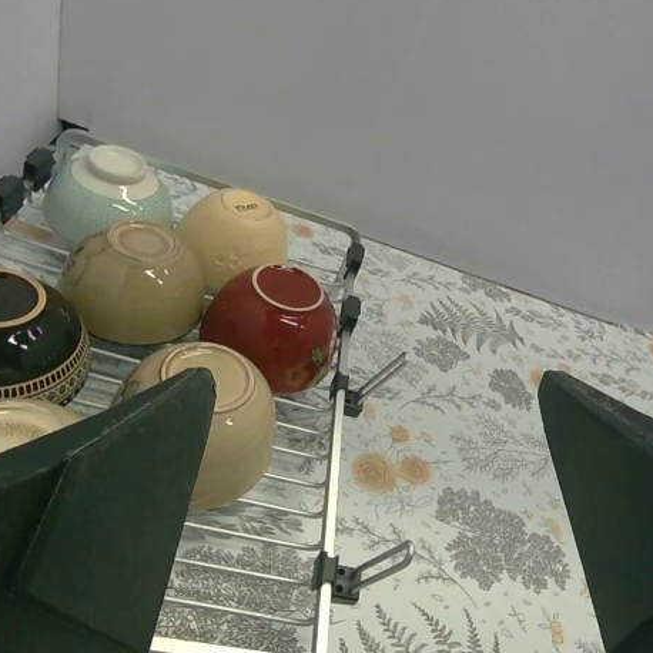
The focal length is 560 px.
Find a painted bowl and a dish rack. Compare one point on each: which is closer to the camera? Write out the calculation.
Painted bowl: at (273, 314), depth ≈ 41.9 cm
Dish rack: at (260, 575), depth ≈ 37.5 cm
Compare the depths: 37.5 < 41.9
Answer: dish rack
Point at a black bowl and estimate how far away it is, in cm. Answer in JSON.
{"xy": [10, 335], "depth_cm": 32.3}
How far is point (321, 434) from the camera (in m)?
0.484
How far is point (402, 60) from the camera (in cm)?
64.5
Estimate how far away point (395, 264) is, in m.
0.736
